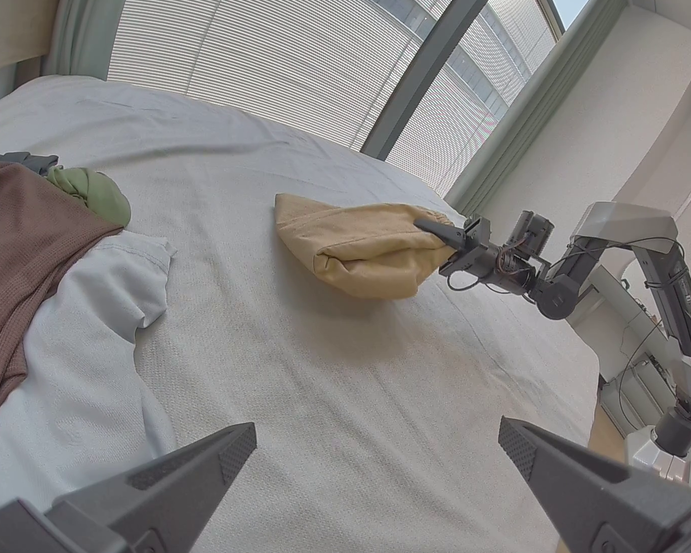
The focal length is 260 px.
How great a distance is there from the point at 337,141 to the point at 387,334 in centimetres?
127.9

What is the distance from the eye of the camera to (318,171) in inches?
27.15

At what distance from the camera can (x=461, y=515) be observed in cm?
16.8

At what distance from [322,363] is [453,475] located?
17.8 cm

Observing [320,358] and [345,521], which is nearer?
[345,521]

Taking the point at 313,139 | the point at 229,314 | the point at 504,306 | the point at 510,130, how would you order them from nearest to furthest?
the point at 229,314 → the point at 504,306 → the point at 313,139 → the point at 510,130

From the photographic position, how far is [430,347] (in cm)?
34.7

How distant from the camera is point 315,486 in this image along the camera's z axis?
15.8cm

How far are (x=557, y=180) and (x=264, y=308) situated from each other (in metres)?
2.156

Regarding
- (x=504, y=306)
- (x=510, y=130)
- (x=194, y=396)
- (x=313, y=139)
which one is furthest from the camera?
(x=510, y=130)

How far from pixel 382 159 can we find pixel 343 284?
4.477ft

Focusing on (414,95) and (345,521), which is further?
(414,95)

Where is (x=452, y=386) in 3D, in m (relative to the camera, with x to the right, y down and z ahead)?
(0.138, 0.143, 0.305)

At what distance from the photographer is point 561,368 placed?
1.653ft

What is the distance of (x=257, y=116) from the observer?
3.064 ft

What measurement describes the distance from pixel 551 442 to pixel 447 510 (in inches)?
7.86

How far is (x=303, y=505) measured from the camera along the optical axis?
14.3 cm

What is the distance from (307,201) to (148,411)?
1.199 feet

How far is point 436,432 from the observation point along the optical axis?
0.239 meters

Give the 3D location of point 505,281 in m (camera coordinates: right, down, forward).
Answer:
(0.244, 0.004, 0.356)

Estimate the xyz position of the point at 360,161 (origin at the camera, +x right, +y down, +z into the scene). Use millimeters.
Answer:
(57, -503, 1089)

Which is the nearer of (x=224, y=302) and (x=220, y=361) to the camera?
(x=220, y=361)

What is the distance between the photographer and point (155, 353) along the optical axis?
0.594 feet
